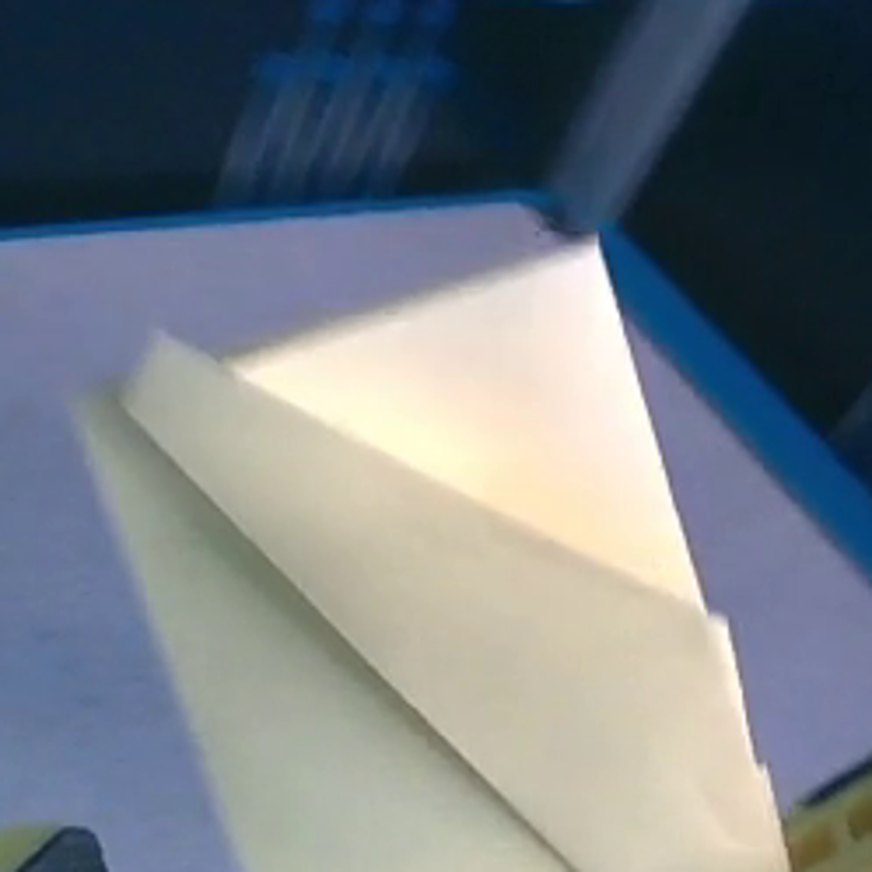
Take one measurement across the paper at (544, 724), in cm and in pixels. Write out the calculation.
Physical span ≈ 9.8 cm
Edge pixels: (230, 830), (729, 663)
Span in pixels = √((729 - 230)² + (830 - 663)²) = 526 px
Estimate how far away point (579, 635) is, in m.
0.227
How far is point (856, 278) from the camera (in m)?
0.851
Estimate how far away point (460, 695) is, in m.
0.228
